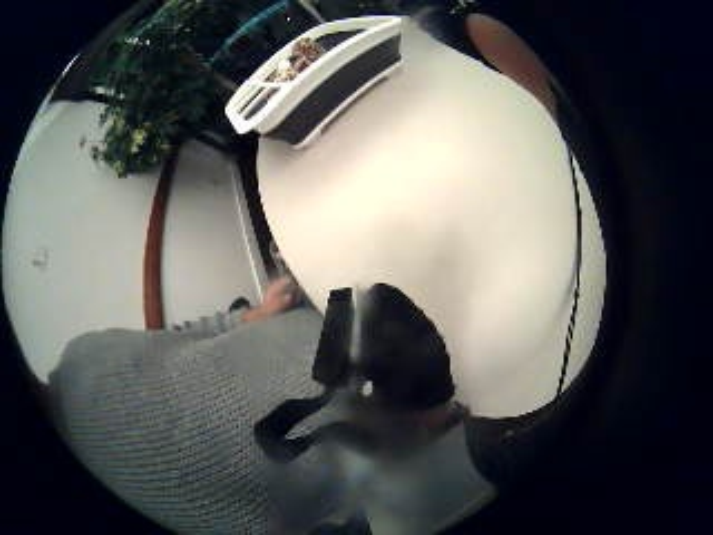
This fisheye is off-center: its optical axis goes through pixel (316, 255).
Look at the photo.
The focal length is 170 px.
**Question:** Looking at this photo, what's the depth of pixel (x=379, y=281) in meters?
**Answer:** ~0.20 m

